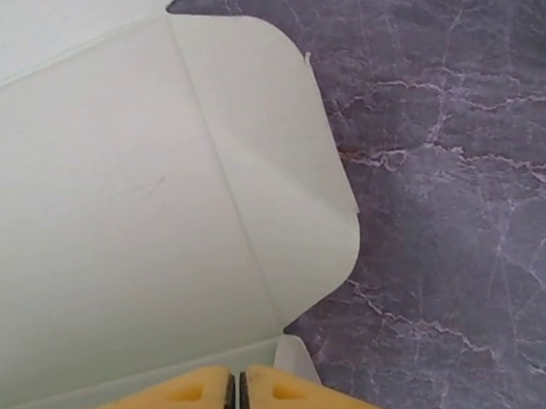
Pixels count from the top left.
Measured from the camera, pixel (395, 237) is 15 cm away.
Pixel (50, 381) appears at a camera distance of 17 cm.
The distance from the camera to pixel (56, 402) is 17 cm.
